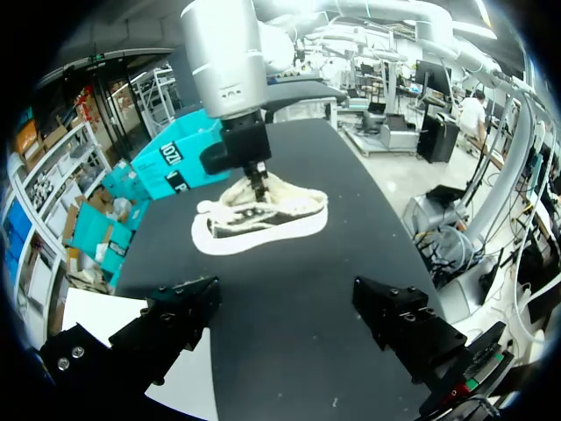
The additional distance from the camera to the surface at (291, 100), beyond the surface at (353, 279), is 91 cm.
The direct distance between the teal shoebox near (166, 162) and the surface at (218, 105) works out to 34 cm.
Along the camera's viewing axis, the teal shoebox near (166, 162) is 42 cm out.
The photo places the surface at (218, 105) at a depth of 19 cm.
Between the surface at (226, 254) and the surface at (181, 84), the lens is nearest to the surface at (226, 254).
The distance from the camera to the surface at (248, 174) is 28 cm.
